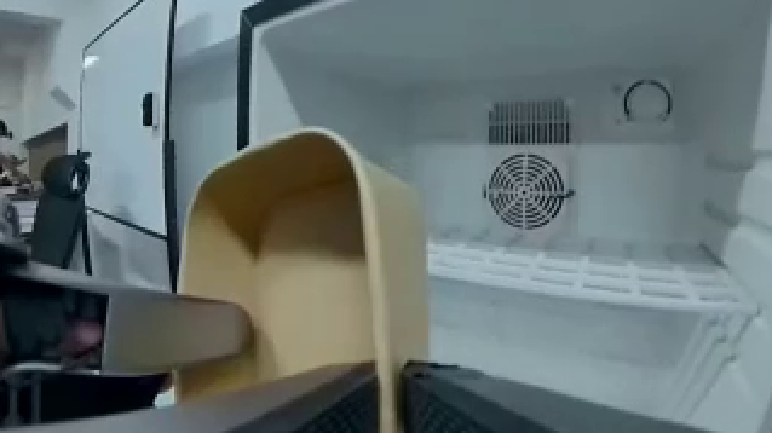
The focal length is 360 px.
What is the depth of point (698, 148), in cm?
27.3
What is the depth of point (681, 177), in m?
0.292
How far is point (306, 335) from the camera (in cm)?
15.2
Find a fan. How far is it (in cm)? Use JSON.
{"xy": [528, 197], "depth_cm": 37.4}
